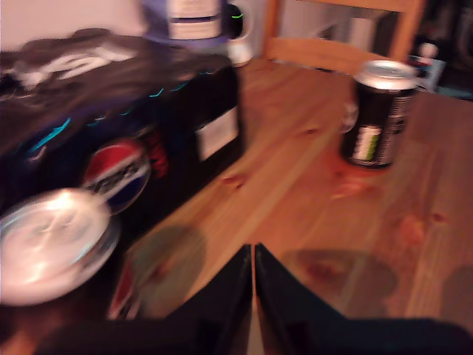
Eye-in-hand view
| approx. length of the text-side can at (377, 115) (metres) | 0.12 |
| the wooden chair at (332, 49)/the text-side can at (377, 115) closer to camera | text-side can |
